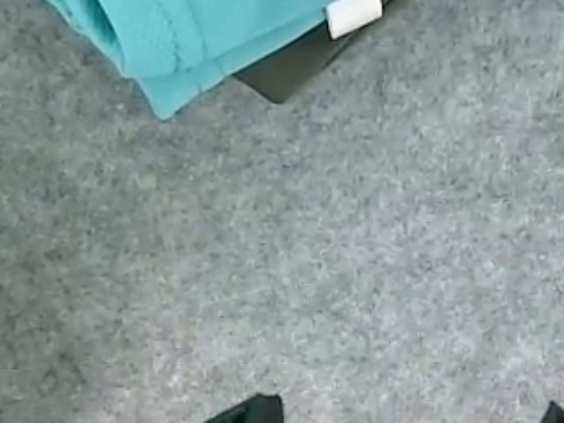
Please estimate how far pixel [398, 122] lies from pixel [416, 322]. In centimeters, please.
6.2 centimetres
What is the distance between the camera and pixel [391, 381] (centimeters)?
25.2 centimetres
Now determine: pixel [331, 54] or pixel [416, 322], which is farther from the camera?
pixel [416, 322]
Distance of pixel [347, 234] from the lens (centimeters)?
24.1 centimetres
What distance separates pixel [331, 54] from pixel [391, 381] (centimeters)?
10.7 centimetres
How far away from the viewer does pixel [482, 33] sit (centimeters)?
23.1 centimetres
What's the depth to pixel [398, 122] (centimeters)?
23.5 centimetres
